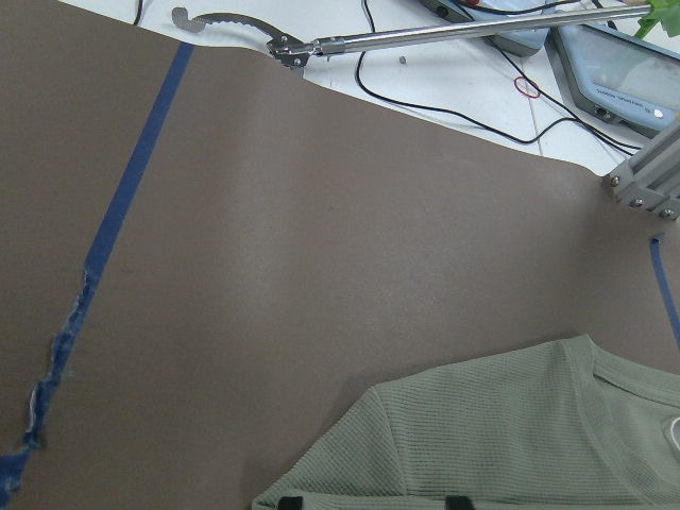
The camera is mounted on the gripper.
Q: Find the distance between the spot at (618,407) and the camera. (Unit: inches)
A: 12.3 in
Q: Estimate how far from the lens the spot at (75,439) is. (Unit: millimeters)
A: 209 mm
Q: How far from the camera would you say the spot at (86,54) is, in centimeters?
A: 32.3 cm
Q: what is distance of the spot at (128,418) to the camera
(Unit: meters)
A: 0.220 m
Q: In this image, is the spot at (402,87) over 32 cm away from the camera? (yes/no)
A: yes
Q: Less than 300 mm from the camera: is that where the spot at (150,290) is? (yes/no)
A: yes
